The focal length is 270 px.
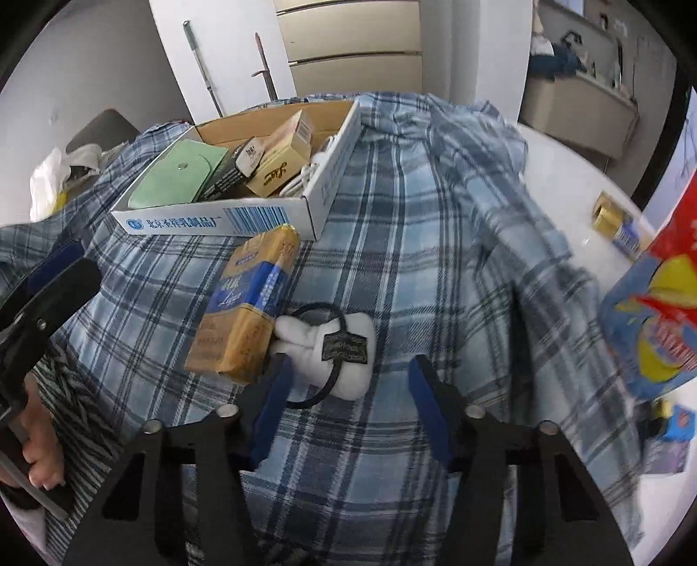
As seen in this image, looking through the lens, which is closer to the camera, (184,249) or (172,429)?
(172,429)

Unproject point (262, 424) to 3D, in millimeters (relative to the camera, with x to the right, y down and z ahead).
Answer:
(-27, 42, 73)

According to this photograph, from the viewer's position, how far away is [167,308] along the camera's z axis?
17.0 cm

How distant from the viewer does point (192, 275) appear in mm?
184

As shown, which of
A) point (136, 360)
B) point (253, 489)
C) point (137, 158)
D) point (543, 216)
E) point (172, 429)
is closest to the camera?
point (172, 429)

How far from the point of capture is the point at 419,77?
0.769 m

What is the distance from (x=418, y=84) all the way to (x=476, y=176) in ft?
3.280

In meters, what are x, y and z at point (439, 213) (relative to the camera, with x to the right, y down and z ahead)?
(0.066, -0.055, 0.180)

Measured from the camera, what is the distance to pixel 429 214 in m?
0.182

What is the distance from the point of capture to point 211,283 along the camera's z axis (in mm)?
177

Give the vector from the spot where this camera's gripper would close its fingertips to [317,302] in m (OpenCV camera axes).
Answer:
(-0.018, -0.030, 0.026)

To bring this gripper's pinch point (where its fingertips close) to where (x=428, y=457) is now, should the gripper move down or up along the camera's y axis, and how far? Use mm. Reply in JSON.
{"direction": "down", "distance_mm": 43}

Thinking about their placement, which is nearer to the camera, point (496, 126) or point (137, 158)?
point (496, 126)

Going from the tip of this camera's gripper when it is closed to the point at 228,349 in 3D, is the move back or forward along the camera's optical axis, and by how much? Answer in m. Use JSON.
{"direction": "back", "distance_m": 0.023}

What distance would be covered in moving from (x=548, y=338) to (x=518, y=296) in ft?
0.087

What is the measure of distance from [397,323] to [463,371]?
0.045 m

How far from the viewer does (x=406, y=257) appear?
168mm

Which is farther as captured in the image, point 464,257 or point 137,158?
point 137,158

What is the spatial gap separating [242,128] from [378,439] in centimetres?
36.5

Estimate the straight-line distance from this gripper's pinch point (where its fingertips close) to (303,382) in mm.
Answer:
27

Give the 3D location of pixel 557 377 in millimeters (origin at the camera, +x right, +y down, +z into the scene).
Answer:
(87, 36, 82)

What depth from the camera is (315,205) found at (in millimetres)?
165

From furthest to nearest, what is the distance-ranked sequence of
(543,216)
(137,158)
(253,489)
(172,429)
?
(137,158) → (543,216) → (253,489) → (172,429)

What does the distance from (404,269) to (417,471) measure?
11.6 centimetres

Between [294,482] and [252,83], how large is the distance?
181.6 centimetres

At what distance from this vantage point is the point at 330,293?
0.161 meters

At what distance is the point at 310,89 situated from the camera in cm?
86.1
